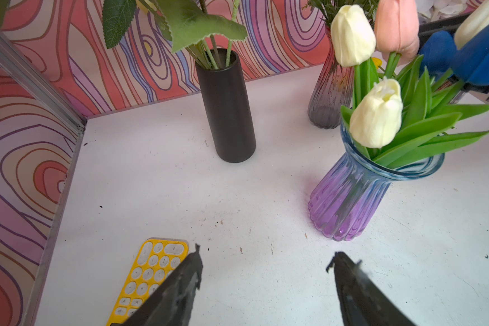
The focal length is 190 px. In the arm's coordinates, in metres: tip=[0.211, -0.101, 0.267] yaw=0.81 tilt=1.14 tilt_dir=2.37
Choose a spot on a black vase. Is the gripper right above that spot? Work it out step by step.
Black vase: at (228, 108)
Where the gripper would land: (263, 298)
Error right in the picture ≈ -0.063 m
Error up in the picture ≈ 0.247 m
Picture right, in the arm's axes = (cos(yaw), sin(yaw)) = (cos(0.81), sin(0.81)) = (0.689, 0.724)
Picture up, in the arm's axes = (-sin(yaw), cos(yaw)) = (-0.724, 0.689)
Move = error right · picture right + error up · picture up = -0.063 · (0.689, 0.724) + 0.247 · (-0.724, 0.689) = (-0.222, 0.125) m
Goal = tip + move = (0.211, -0.101) + (-0.222, 0.125) = (-0.011, 0.024) m
Distance to move = √((-0.222)² + 0.125²) = 0.255 m
Lined up (within 0.02 m)? 0.255 ≥ 0.02, so no
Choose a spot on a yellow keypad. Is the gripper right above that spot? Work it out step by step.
Yellow keypad: at (152, 272)
Where the gripper would land: (263, 298)
Error right in the picture ≈ -0.187 m
Error up in the picture ≈ 0.035 m
Picture right, in the arm's axes = (cos(yaw), sin(yaw)) = (cos(0.81), sin(0.81)) = (0.689, 0.724)
Picture up, in the arm's axes = (-sin(yaw), cos(yaw)) = (-0.724, 0.689)
Move = error right · picture right + error up · picture up = -0.187 · (0.689, 0.724) + 0.035 · (-0.724, 0.689) = (-0.154, -0.111) m
Goal = tip + move = (0.211, -0.101) + (-0.154, -0.111) = (0.057, -0.212) m
Distance to move = √((-0.154)² + (-0.111)²) = 0.190 m
Lined up (within 0.02 m)? 0.190 ≥ 0.02, so no
